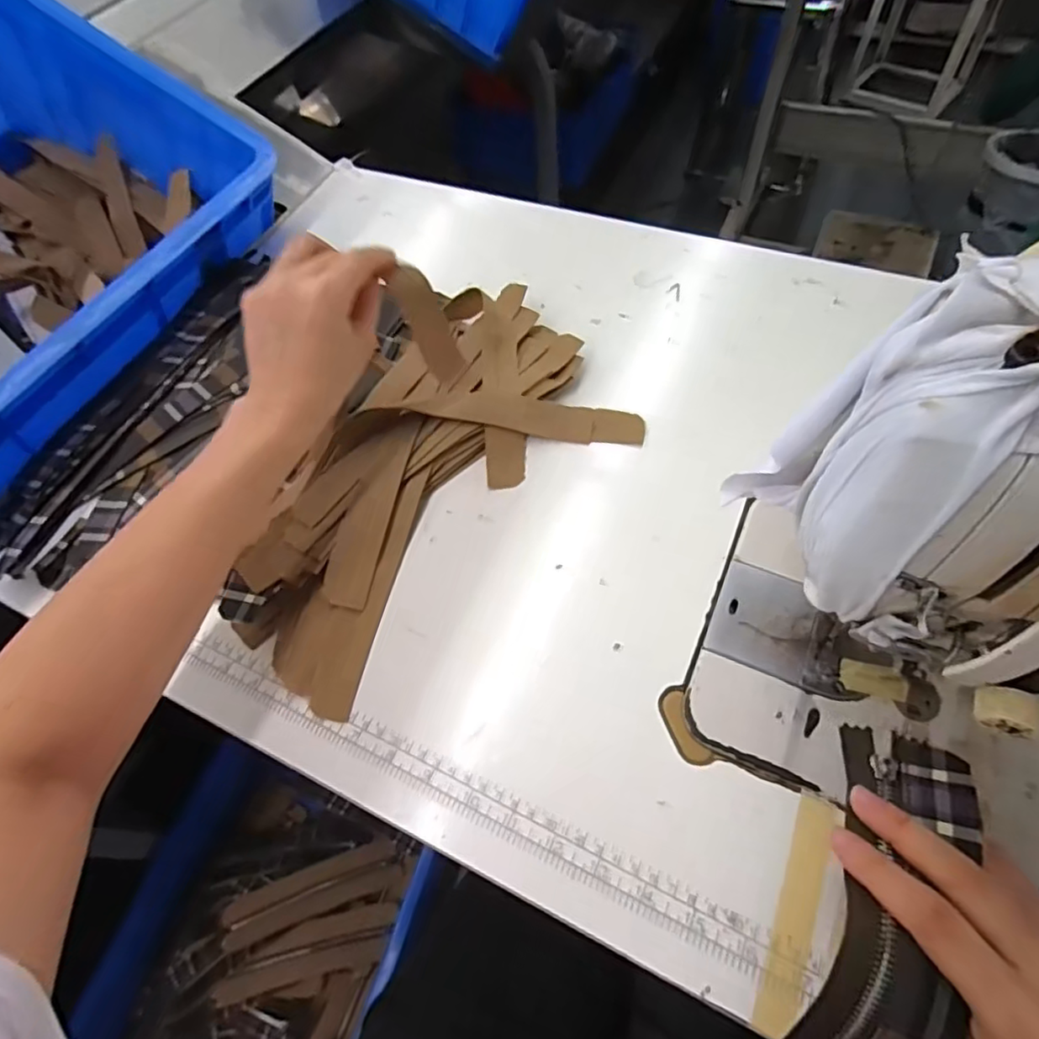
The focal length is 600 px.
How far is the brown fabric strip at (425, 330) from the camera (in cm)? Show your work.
Opposite edges: (397, 264), (456, 378)
Real size: about 8.9 cm
Apparent size = sqrt((456 - 397)^2 + (378 - 264)^2) = 128 px
Depth = focal length * real size / apparent size = 600 * 8.9 / 128 = 41.7 cm
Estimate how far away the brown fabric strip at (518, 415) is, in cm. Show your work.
Opposite edges: (364, 406), (644, 443)
Real size: about 21.2 cm
Apparent size = sqrt((644 - 364)^2 + (443 - 406)^2) = 282 px
Depth = focal length * real size / apparent size = 600 * 21.2 / 282 = 45.1 cm
